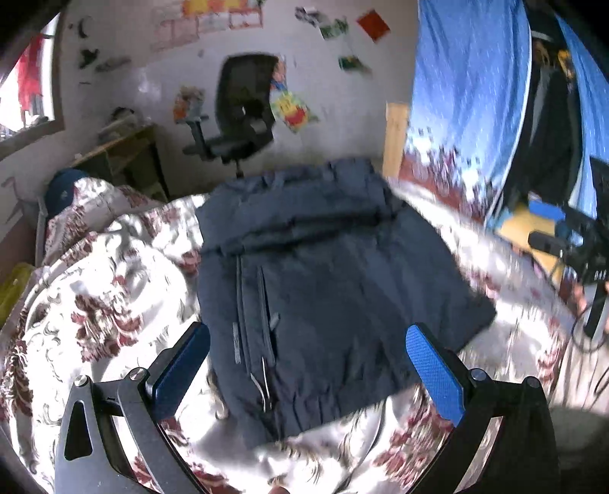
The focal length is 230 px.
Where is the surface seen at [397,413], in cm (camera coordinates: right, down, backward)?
(11.2, 19.4, -22.0)

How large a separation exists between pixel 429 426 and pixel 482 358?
0.541 ft

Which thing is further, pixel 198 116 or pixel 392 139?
pixel 392 139

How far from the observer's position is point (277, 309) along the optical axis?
298mm

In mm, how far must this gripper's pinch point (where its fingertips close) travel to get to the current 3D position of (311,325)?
163

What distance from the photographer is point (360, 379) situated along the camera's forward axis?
243 millimetres

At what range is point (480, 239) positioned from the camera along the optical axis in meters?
0.461

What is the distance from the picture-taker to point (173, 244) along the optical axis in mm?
484

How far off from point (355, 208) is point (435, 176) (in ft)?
2.977

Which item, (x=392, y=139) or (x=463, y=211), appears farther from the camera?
(x=392, y=139)

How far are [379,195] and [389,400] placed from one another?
413 millimetres

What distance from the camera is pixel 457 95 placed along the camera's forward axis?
733 millimetres

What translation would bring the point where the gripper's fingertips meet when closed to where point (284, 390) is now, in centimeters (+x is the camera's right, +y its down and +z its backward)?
(-2.4, 11.3, -9.3)

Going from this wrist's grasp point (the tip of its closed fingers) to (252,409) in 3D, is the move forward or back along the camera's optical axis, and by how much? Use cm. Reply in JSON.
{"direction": "forward", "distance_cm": 7.3}

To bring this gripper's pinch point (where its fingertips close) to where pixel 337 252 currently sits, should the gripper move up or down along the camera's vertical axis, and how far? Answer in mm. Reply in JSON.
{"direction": "up", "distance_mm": 40}

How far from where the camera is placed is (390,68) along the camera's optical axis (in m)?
1.771

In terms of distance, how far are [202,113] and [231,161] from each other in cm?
82.7

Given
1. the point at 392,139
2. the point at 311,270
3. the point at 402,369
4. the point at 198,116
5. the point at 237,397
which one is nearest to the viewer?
the point at 237,397

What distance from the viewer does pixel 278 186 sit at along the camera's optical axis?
544 millimetres

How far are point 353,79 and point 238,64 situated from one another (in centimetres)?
149.2

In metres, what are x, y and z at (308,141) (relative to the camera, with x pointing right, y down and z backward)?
(0.028, -1.094, -2.061)

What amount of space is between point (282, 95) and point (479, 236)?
6.381 ft

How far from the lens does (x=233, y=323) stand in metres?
0.282

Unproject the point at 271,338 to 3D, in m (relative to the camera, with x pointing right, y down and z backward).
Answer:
(-0.041, 0.101, -0.268)

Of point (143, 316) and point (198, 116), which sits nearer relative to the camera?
point (143, 316)

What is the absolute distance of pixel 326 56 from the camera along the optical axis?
5.113ft

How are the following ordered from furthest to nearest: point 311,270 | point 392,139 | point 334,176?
point 392,139 > point 334,176 > point 311,270
